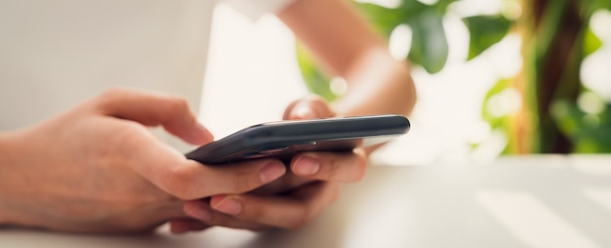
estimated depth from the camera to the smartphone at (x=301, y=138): 57.4 centimetres
